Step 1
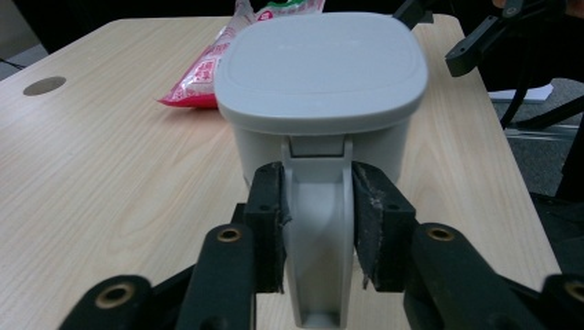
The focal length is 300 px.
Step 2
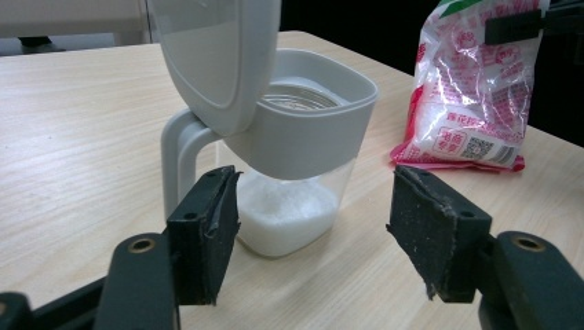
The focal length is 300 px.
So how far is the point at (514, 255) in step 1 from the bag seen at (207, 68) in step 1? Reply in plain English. About 0.272 meters apart.
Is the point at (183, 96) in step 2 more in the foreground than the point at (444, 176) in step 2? Yes
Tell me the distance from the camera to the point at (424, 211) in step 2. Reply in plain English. Roughly 0.082 meters.
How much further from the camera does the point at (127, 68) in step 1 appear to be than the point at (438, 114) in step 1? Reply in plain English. Looks like 0.131 meters.
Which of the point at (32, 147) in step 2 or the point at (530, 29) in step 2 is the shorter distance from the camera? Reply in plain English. That would be the point at (32, 147) in step 2.
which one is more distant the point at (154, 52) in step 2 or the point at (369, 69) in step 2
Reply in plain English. The farther one is the point at (369, 69) in step 2.
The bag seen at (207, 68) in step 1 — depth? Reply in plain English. I'd say 0.277 meters.
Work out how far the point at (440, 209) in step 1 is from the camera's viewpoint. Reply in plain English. Maybe 0.194 meters.
